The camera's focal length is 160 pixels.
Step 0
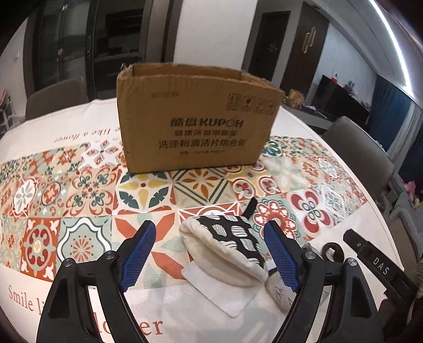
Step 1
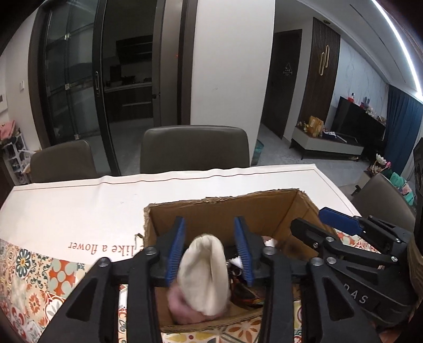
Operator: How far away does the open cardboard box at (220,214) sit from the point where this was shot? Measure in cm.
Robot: 22.3 centimetres
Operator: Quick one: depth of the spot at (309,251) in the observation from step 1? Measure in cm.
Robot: 20.8 centimetres
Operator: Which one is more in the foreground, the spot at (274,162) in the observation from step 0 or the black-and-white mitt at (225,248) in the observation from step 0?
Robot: the black-and-white mitt at (225,248) in the observation from step 0
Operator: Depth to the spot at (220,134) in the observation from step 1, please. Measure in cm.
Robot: 53.3 centimetres
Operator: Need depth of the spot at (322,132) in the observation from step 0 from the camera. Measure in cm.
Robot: 253.5 centimetres
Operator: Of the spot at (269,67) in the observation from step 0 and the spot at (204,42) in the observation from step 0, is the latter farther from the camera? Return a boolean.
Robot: false
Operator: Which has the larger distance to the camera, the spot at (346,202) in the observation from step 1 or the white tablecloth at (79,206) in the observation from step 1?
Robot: the spot at (346,202) in the observation from step 1
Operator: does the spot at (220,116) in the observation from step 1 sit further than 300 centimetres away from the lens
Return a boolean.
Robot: false
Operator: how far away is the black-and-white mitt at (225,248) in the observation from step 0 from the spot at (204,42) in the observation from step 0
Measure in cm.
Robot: 141.1 centimetres
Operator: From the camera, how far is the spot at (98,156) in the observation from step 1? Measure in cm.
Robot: 135.9 centimetres
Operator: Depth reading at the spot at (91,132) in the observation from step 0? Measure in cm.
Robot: 30.8 centimetres
